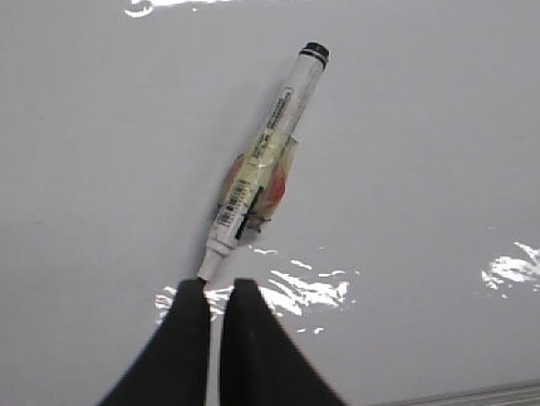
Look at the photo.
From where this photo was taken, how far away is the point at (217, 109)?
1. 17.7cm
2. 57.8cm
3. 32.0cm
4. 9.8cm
3

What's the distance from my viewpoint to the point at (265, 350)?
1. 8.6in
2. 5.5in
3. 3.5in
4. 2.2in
3

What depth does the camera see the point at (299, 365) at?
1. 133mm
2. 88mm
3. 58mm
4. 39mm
2

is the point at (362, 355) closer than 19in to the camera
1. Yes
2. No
1

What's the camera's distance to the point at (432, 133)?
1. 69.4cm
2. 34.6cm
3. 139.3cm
2

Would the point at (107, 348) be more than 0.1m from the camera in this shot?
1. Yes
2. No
1

